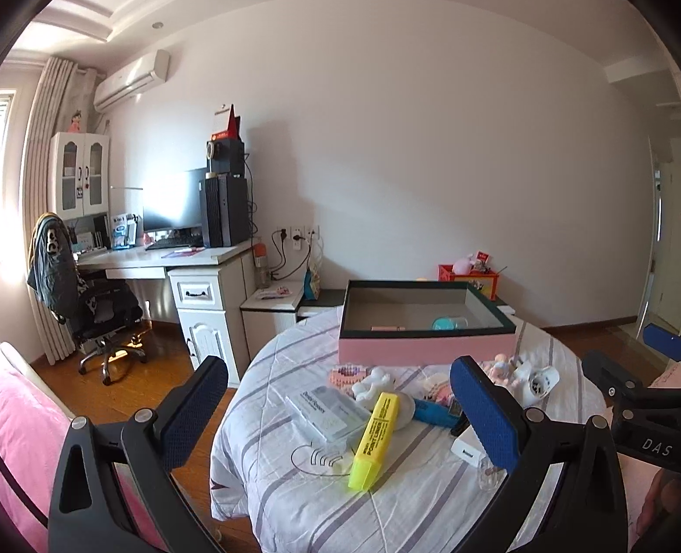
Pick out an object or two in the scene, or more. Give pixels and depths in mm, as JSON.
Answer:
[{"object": "chunky yellow plastic highlighter", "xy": [375, 435], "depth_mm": 217}, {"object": "pink-sided open box", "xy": [426, 349], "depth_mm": 371}, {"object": "round striped-cloth counter", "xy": [430, 495], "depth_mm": 168}]

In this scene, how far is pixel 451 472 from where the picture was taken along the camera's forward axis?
0.189 m

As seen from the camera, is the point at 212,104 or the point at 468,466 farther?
the point at 212,104

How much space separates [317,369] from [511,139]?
6.123ft

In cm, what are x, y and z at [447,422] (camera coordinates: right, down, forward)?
(12.0, 16.1, 24.8)

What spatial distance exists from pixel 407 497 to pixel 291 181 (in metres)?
1.590

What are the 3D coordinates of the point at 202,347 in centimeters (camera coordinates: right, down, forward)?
(-72.2, 36.9, 123.5)

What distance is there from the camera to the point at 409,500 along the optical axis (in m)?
0.166

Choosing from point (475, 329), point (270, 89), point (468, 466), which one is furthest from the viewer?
point (270, 89)

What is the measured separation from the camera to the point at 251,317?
1332mm

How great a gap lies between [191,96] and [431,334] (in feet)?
6.847

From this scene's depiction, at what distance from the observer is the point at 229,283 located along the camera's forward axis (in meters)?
1.213

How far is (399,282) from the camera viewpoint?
59.2cm

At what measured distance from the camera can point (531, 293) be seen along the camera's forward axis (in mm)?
1609

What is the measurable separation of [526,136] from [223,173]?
196.1cm

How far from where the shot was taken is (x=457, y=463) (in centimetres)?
19.9

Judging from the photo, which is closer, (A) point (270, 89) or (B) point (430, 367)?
(B) point (430, 367)

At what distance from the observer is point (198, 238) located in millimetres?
1471
